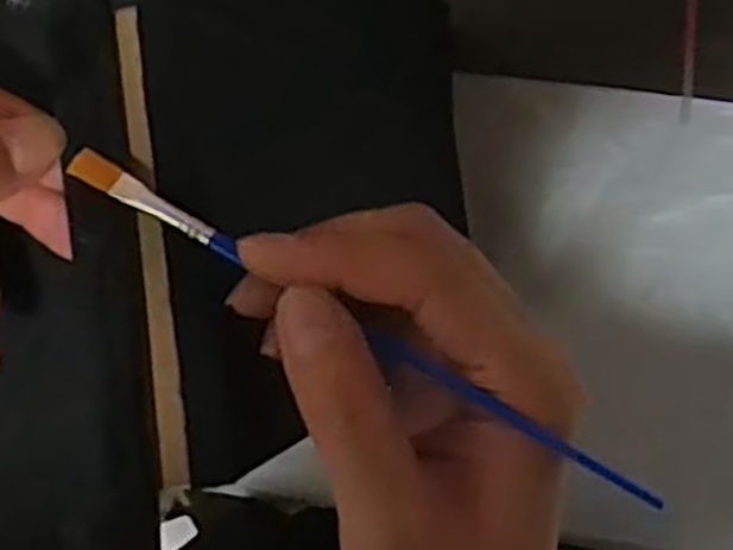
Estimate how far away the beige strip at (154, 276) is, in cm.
24.3
